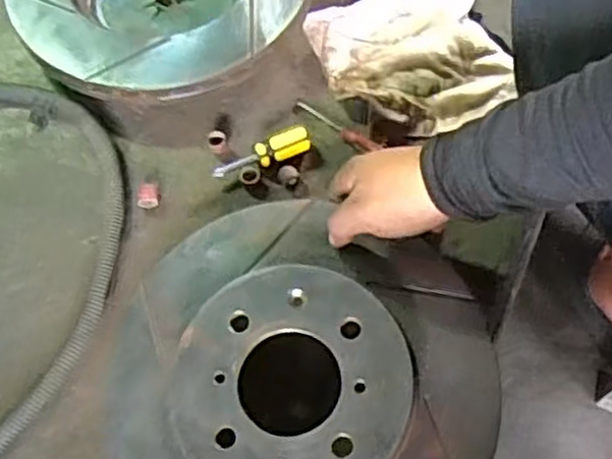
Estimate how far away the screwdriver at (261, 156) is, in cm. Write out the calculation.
Edge pixels: (212, 174), (310, 136)
Physical size across the line of sight ≈ 8.2 cm
Apparent size = sqrt((310 - 212)^2 + (174 - 136)^2) = 105 px
Focal length ≈ 750 px
Depth = focal length * physical size / apparent size = 750 * 8.2 / 105 = 58.6 cm
